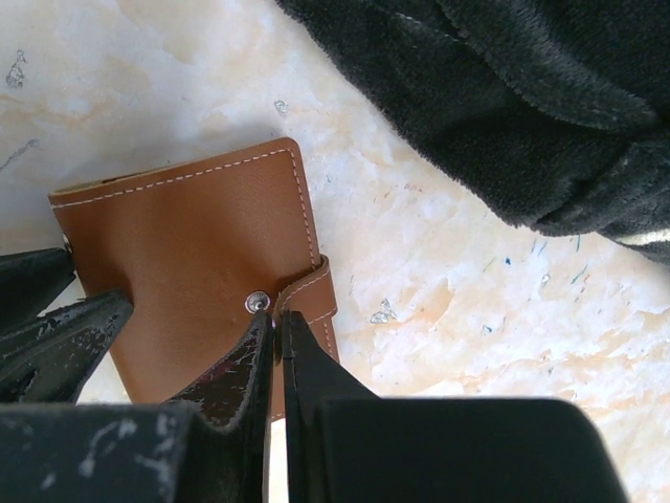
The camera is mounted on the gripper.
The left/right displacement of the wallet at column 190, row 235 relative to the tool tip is 3cm to the left.
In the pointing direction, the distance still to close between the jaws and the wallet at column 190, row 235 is 2cm.
